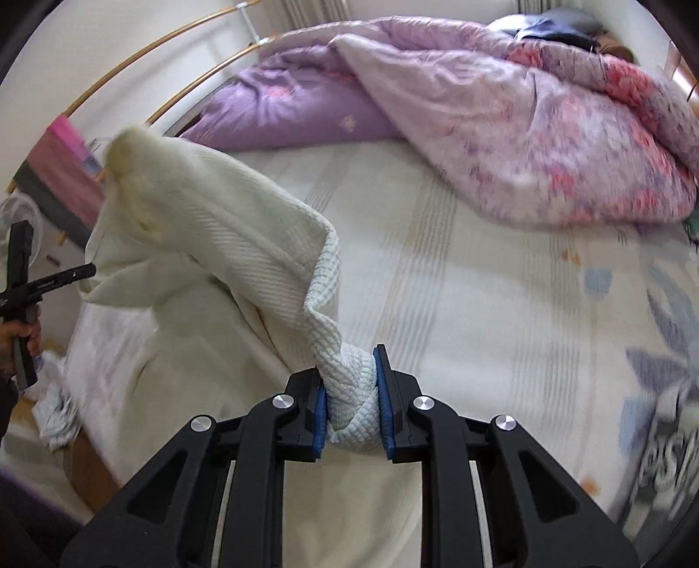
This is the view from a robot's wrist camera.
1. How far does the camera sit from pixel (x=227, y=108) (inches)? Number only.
25.3
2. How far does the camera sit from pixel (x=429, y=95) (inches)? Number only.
15.4
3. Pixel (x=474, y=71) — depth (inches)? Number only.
14.1
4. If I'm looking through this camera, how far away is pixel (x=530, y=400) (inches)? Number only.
9.8
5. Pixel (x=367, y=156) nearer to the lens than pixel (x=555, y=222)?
No
